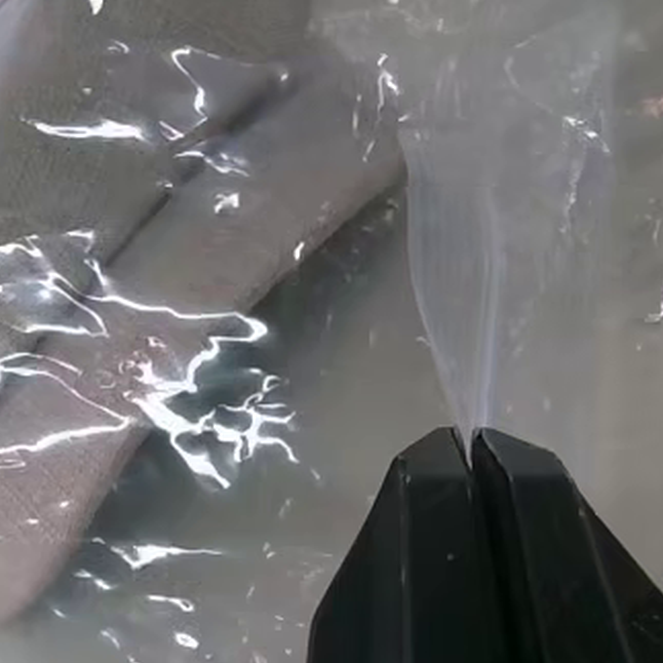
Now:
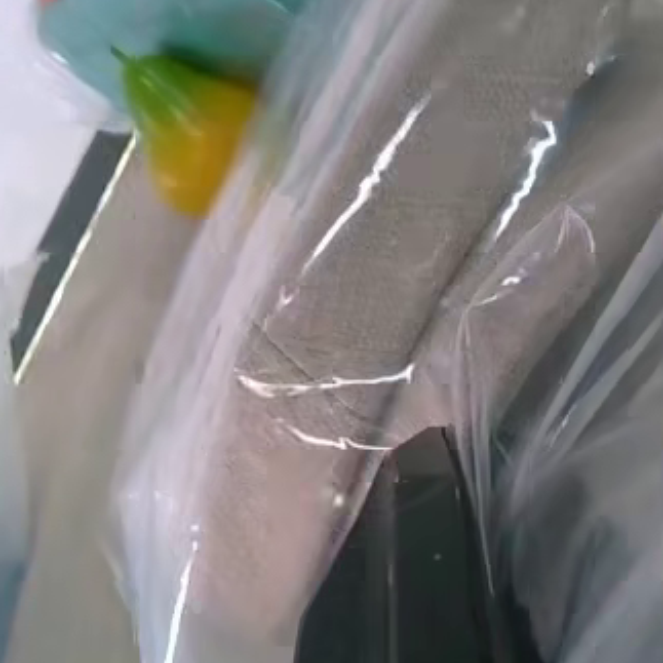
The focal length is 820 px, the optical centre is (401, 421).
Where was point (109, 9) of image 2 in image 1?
out of view
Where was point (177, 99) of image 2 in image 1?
out of view
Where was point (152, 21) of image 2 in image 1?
out of view
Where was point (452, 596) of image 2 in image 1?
on the gripper
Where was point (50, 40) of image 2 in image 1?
out of view
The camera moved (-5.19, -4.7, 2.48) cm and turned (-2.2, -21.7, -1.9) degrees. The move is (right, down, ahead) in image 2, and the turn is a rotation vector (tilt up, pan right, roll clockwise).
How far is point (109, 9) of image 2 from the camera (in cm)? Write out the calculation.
Same point in image 1: out of view, so can't triangulate
Depth ≈ 33.5 cm
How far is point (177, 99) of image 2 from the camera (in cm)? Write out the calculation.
Same point in image 1: out of view, so can't triangulate
Depth ≈ 33.8 cm
